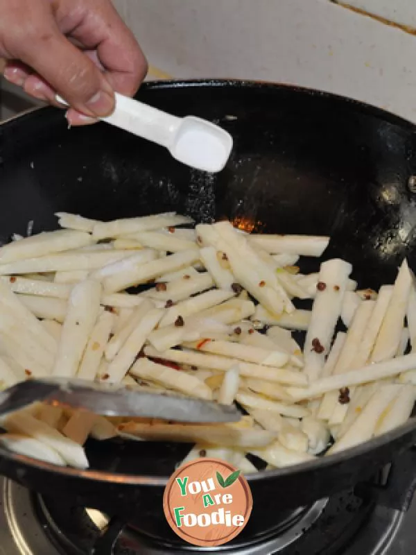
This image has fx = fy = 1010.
Estimate the distance between the camera and the spoon handle. Report lengths in centimetres. Round it.
52
Find the depth of the shredded potato strip near [227, 365]. Report lengths in centimetres. Round it.
54
Report the depth value at the spot at pixel [153, 463]. Report lengths in centimetres. Round it.
52
How far is the spot at pixel [245, 209] from where the picture was taken? Report lengths in centimetres. Round it.
63
I need the actual distance from the spoon handle near [141, 121] to the shredded potato strip near [227, 365], not the on-screen one. Report lengths in centimetres. Round it.
14
Along the viewing direction, how far away is the spot at pixel [312, 31]? Report lengths in centimetres. Round it.
63
What depth would a depth sensor at the camera report for the spot at pixel [340, 222]? Report lengths in centimetres. Round it.
61
